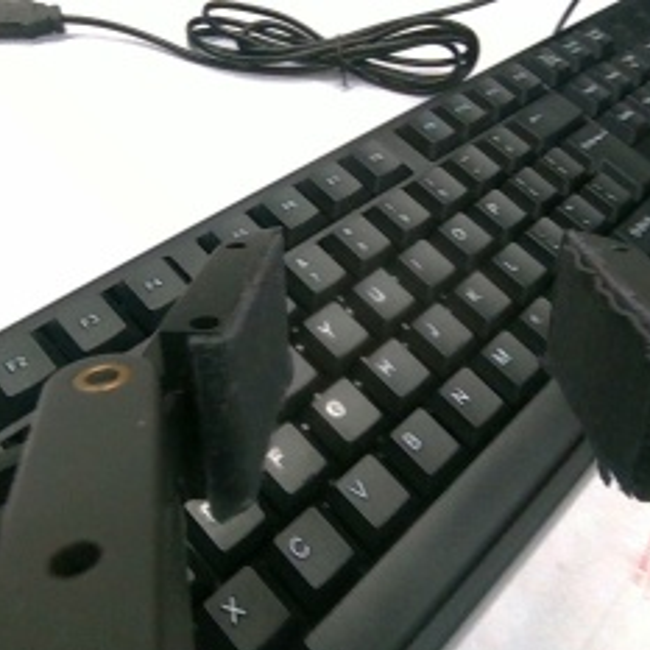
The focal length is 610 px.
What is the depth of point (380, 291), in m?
0.173
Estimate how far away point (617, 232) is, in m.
0.207
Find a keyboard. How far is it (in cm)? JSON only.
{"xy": [643, 132], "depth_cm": 24.5}
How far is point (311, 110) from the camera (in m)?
0.245
